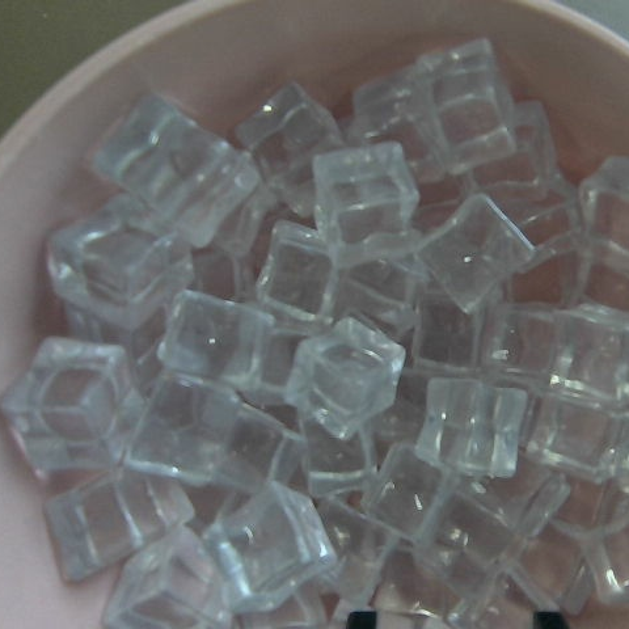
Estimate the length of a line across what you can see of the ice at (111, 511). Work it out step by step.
Actual span ≈ 2.0 cm
Opposite edges: (94, 479), (133, 552)
Apparent span = √((133 - 94)² + (552 - 479)²) = 83 px
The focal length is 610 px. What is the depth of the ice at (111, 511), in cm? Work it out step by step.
Depth = focal length · actual span / apparent span = 610 · 2.0 / 83 = 14.7 cm
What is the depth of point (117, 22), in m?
0.206
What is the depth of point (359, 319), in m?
0.172
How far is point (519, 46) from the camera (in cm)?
15.1
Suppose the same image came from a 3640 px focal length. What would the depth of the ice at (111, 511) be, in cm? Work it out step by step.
Depth = focal length · actual span / apparent span = 3640 · 2.0 / 83 = 87.7 cm
